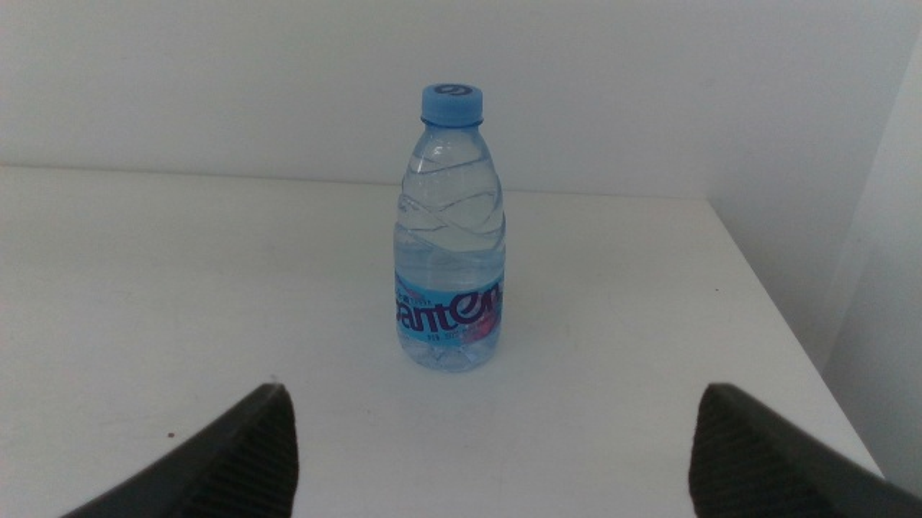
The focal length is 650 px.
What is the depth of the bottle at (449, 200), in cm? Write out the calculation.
Physical size ~ 16.5 cm
Endpoints: (449, 84), (449, 370)
Size in pixels = 370 - 84 = 286 px
Depth = focal length * physical size / size in pixels = 650 * 16.5 / 286 = 37.5 cm
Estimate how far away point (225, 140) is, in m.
0.64
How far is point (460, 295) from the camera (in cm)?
36.0
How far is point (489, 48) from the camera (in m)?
0.58
